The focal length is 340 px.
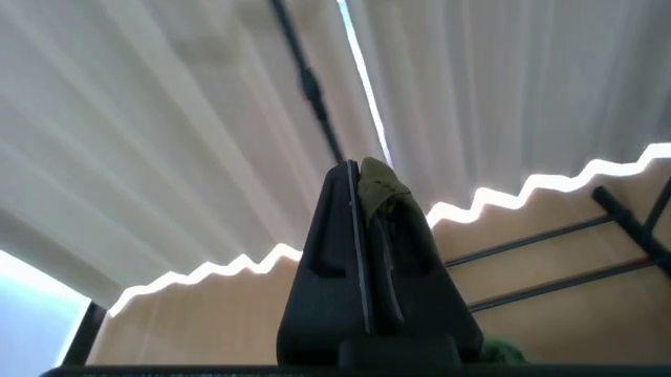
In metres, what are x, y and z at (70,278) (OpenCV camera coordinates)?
(-1.039, 0.366, 1.358)

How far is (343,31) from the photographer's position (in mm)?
763

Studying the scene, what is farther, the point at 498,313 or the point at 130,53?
the point at 498,313

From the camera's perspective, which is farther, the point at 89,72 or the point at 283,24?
the point at 89,72

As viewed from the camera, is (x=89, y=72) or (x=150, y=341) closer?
(x=89, y=72)

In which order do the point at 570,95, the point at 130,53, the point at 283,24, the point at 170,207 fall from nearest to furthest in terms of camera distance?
the point at 283,24, the point at 130,53, the point at 570,95, the point at 170,207

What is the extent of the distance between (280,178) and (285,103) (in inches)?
10.91

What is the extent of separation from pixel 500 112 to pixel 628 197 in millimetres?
560

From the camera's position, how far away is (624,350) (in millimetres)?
853

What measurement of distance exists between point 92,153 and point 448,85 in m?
0.982

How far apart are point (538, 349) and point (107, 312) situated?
5.309 ft

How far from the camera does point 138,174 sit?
39.88 inches

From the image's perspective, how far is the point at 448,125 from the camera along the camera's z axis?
966 mm

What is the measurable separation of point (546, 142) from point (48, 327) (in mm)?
1873

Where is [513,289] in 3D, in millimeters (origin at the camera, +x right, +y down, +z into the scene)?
(552, 310, 1023)

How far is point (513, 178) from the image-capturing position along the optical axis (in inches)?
44.84

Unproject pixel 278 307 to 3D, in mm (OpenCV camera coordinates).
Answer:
(-188, 434, 1230)

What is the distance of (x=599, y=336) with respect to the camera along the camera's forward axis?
88.4 cm

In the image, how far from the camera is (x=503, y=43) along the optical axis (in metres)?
0.814

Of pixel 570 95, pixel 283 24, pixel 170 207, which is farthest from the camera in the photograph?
pixel 170 207

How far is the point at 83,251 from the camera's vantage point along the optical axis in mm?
1273

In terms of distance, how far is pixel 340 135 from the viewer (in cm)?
97.2

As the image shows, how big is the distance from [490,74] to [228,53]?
650mm
